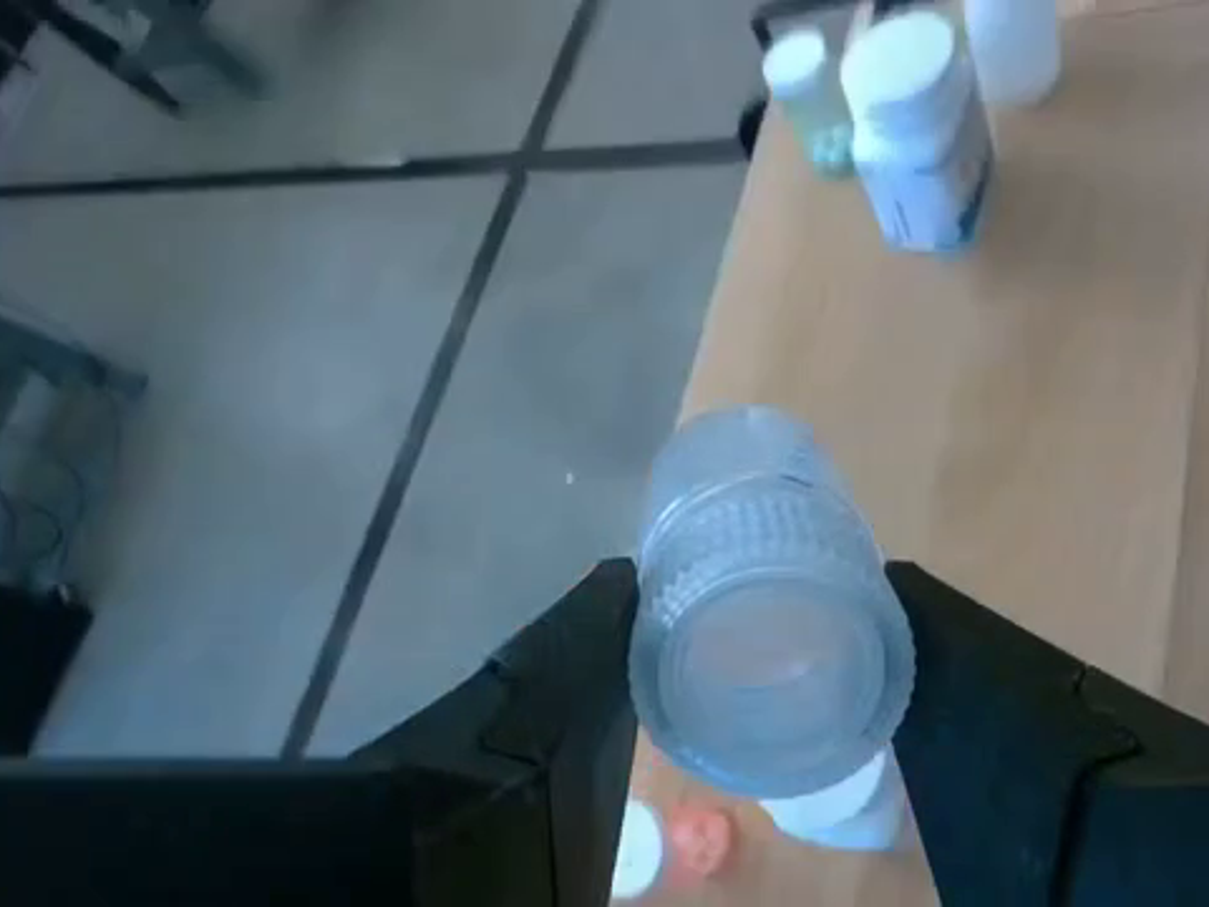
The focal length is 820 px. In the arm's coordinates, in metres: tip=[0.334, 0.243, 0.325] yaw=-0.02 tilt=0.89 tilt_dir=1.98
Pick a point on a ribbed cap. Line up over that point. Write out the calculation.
Ribbed cap: at (769, 605)
Where the gripper would land: (773, 602)
Error right in the picture: about 0.008 m
Error up in the picture: about -0.007 m
Picture right, in the arm's axes = (cos(yaw), sin(yaw)) = (cos(-0.02), sin(-0.02)) = (1.000, -0.020)
Picture up, in the arm's axes = (-sin(yaw), cos(yaw)) = (0.020, 1.000)
Move = error right * picture right + error up * picture up = 0.008 * (1.000, -0.020) + (-0.007) * (0.020, 1.000) = (0.008, -0.007) m
Goal = tip + move = (0.334, 0.243) + (0.008, -0.007) = (0.342, 0.236) m
Length of the move = sqrt(0.008^2 + (-0.007)^2) = 0.011 m
Lined up already (within 0.02 m)? 0.011 < 0.02, so yes
